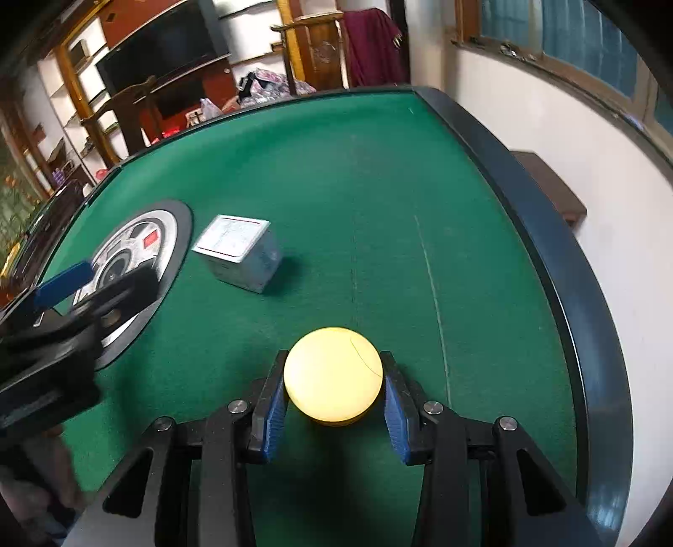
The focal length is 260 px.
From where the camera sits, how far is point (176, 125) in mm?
1626

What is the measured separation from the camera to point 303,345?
109 millimetres

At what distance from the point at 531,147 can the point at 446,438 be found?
128.9 cm

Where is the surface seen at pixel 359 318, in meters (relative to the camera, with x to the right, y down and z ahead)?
(0.016, 0.016, 0.153)

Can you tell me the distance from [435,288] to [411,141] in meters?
0.21

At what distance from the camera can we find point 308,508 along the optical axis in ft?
0.32

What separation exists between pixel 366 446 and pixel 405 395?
5.2 cm

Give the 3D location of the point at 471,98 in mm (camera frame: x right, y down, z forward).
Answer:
(855, -1182, 1090)

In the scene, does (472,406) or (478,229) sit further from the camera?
(478,229)

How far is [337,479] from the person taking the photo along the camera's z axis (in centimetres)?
10.6

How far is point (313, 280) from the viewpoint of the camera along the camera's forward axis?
0.17 metres

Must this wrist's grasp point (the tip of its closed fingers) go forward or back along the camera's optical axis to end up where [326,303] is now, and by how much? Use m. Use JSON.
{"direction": "forward", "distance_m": 0.033}

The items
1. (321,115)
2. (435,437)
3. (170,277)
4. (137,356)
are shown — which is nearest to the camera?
(435,437)

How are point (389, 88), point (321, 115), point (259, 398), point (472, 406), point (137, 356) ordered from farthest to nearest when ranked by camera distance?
1. point (389, 88)
2. point (321, 115)
3. point (137, 356)
4. point (472, 406)
5. point (259, 398)

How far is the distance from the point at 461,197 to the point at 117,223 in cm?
45.9

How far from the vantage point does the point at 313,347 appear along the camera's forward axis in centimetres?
10.8

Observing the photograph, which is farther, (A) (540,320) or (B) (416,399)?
(A) (540,320)

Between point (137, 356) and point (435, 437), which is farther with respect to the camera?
point (137, 356)

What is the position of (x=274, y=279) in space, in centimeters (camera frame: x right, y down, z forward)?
(-4.1, -0.8, 17.8)

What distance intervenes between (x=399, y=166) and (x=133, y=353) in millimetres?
300

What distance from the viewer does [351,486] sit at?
103 millimetres

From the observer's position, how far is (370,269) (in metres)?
0.17

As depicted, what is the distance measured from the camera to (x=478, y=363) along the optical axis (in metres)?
0.13

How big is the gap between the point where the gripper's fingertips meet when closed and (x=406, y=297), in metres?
0.06

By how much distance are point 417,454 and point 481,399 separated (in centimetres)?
7.8

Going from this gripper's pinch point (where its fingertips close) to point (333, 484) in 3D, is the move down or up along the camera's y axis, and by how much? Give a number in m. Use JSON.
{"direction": "down", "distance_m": 0.062}

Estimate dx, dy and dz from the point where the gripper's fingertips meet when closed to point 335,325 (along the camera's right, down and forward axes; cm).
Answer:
(0.0, -1.6, 2.4)
